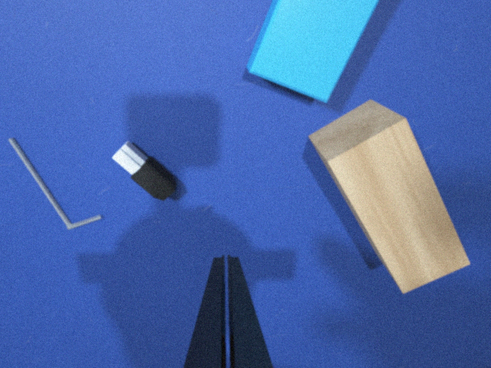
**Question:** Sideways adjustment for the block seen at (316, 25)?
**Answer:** 0.041 m to the right

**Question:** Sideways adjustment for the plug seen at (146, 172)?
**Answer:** 0.045 m to the left

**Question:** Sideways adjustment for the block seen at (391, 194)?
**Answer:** 0.084 m to the right

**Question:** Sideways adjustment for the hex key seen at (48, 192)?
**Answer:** 0.110 m to the left

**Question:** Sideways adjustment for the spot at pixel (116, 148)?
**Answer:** 0.064 m to the left

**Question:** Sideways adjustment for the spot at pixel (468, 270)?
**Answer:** 0.175 m to the right

